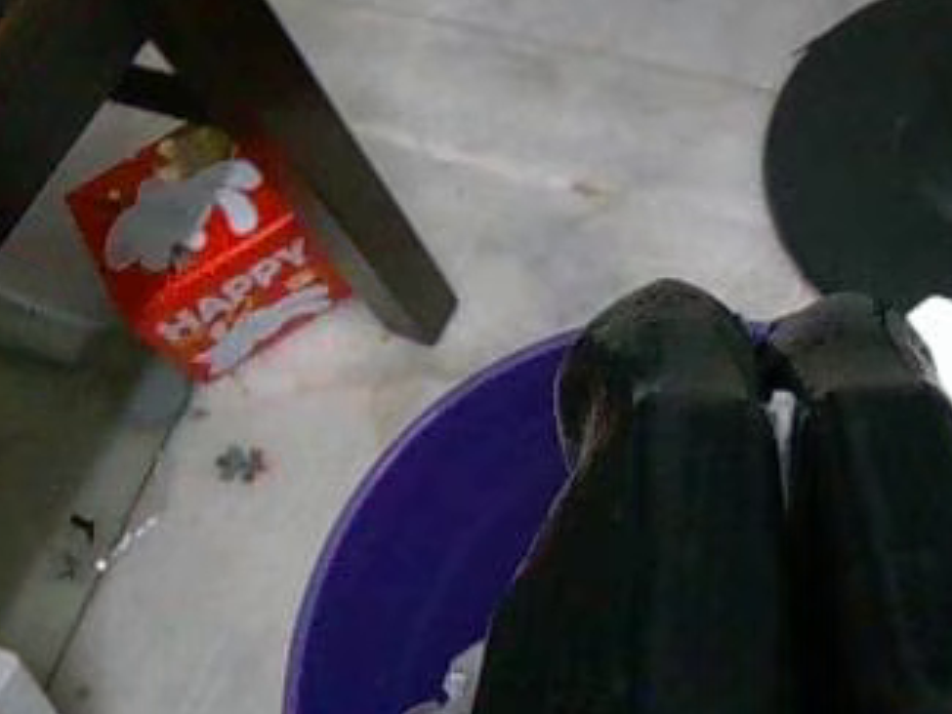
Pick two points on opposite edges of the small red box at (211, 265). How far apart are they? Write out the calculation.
Actual size ≈ 14.2 cm
Endpoints: (140, 152), (262, 345)
Size in pixels = √((262 - 140)² + (345 - 152)²) = 228 px
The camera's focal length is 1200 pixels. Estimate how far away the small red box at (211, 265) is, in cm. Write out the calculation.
Distance = focal length · actual size / size in pixels = 1200 · 14.2 / 228 = 74.7 cm
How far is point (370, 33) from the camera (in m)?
0.89
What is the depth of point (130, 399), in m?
0.78
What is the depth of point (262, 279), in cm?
72.8
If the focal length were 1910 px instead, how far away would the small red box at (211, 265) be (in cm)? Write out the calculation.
Distance = focal length · actual size / size in pixels = 1910 · 14.2 / 228 = 119.0 cm
